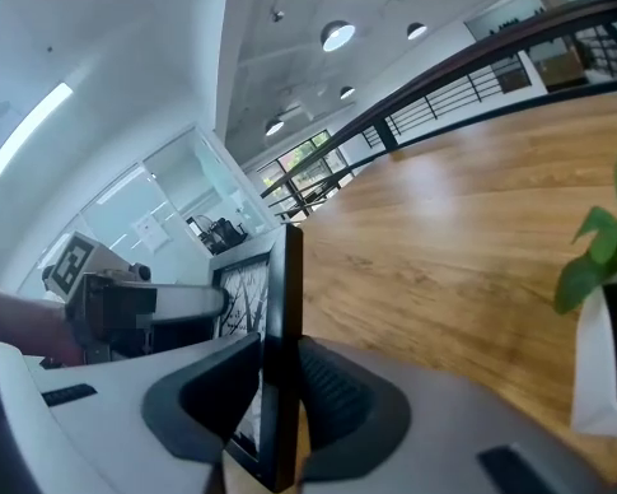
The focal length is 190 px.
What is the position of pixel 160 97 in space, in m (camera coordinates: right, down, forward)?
(-1.909, -2.049, 1.715)

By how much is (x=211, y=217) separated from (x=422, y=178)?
3.964 m

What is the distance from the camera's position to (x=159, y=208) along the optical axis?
6.506ft

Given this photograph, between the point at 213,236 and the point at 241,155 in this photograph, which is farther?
the point at 241,155

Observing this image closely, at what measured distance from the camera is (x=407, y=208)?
33.7 cm

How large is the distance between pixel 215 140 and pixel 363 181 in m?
2.419

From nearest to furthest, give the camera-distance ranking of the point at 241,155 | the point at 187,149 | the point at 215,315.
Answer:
1. the point at 215,315
2. the point at 187,149
3. the point at 241,155

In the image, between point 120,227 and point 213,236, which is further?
point 213,236

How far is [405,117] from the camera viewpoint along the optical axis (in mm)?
4441

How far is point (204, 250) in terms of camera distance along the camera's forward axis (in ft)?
7.490

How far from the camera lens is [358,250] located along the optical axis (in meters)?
0.324

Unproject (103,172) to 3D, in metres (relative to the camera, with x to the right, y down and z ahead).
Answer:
(-2.523, -0.950, 1.505)

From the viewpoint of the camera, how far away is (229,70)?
4.310 feet

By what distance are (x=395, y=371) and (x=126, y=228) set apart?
2885 mm

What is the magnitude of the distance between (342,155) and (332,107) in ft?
5.379

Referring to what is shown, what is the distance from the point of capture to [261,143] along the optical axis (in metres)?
4.290

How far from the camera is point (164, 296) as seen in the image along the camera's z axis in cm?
12.1

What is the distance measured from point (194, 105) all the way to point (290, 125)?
9.905 feet

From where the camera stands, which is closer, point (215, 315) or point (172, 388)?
point (172, 388)

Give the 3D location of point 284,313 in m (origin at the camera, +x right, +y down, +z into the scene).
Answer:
(-0.013, 0.038, 0.105)

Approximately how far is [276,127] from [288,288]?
5218 mm

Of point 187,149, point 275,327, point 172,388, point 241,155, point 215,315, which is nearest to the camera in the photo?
point 172,388

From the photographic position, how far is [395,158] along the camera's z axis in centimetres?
67.1
